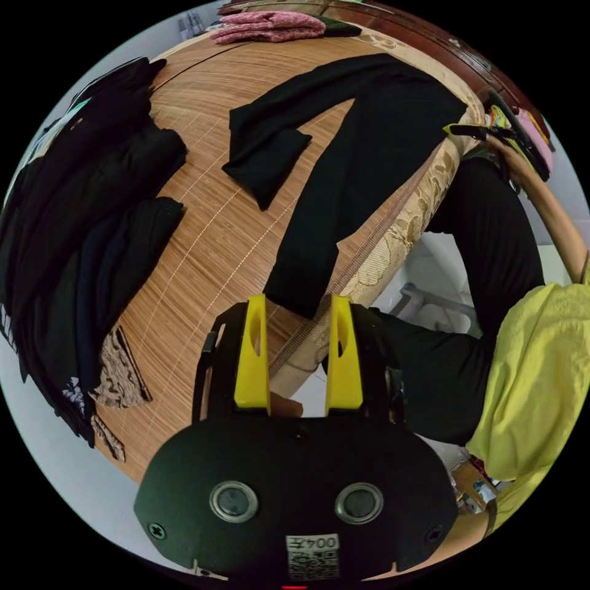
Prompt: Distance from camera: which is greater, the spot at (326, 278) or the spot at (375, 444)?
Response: The spot at (326, 278)

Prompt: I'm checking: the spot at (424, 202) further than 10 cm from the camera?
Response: Yes

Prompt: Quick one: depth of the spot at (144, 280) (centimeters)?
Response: Approximately 18.6 cm

